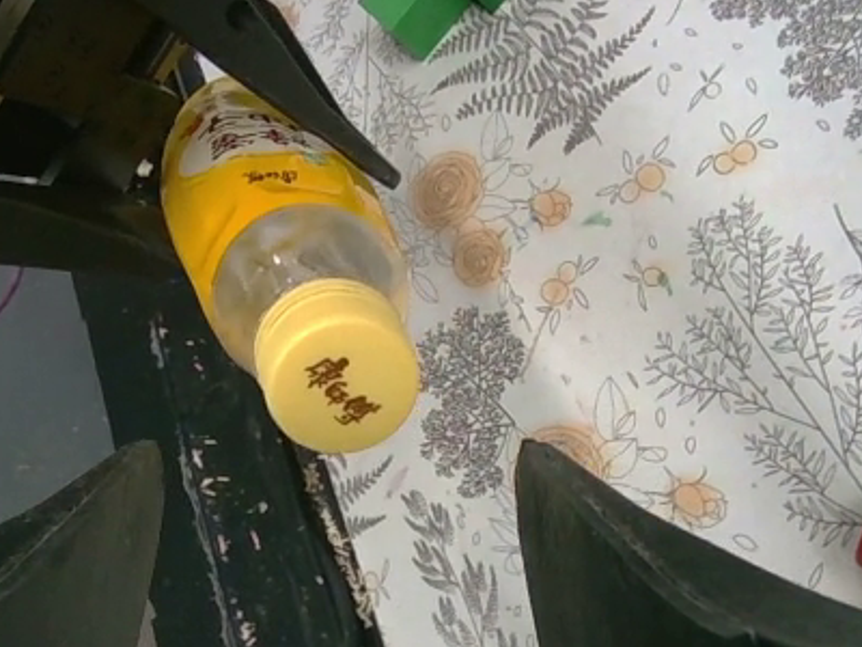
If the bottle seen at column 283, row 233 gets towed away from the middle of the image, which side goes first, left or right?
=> Left.
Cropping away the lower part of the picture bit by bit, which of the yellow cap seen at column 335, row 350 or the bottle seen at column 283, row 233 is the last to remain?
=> The bottle.
